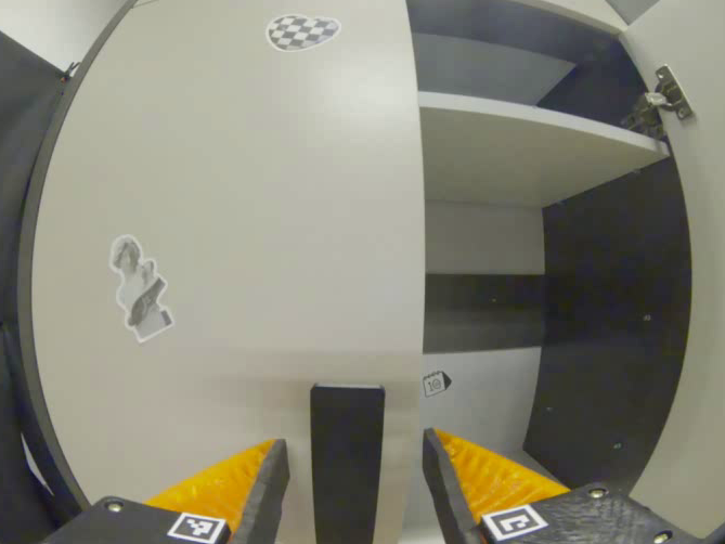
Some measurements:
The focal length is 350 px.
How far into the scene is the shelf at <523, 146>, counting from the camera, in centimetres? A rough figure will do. 27
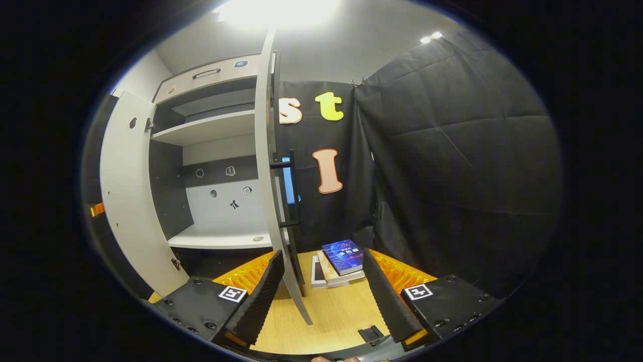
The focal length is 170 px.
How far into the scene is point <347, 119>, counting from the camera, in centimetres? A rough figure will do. 107
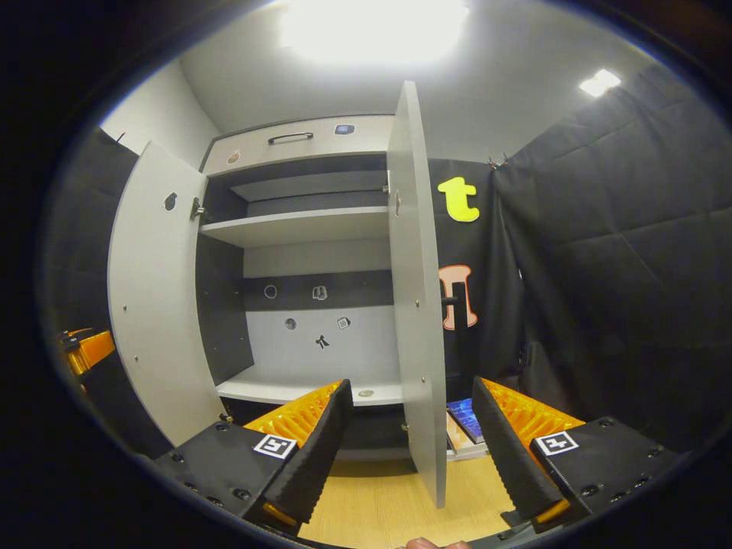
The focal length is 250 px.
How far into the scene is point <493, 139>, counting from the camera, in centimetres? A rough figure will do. 109
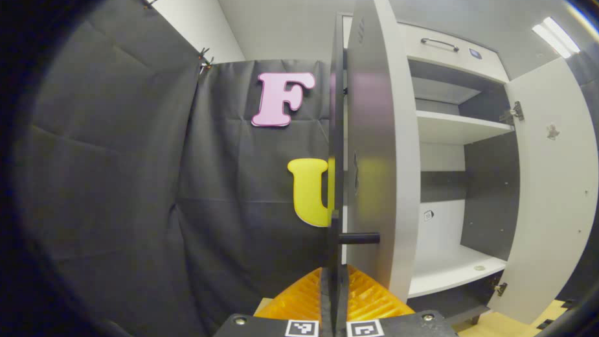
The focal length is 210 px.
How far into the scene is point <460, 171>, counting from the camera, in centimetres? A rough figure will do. 39
